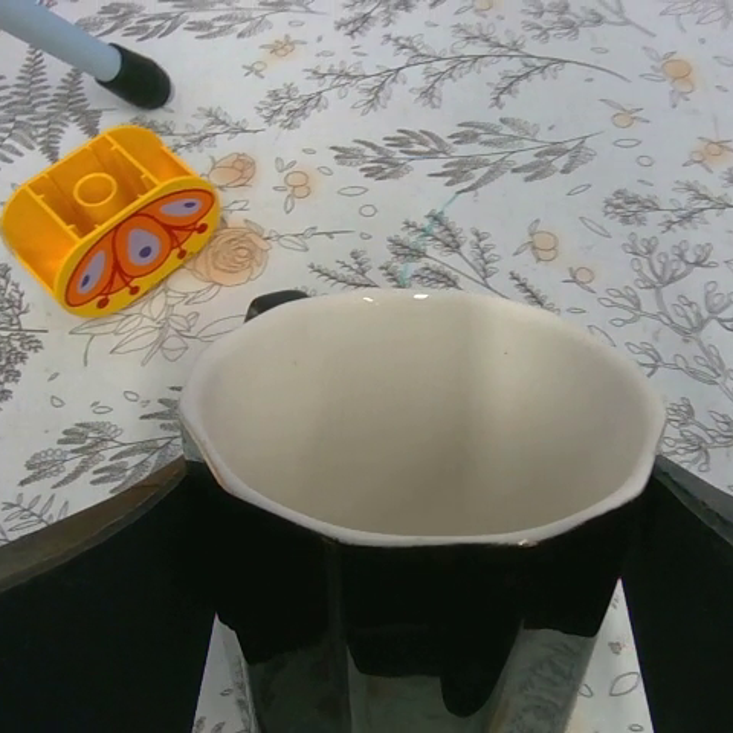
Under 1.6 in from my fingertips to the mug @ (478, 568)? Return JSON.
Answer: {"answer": false}
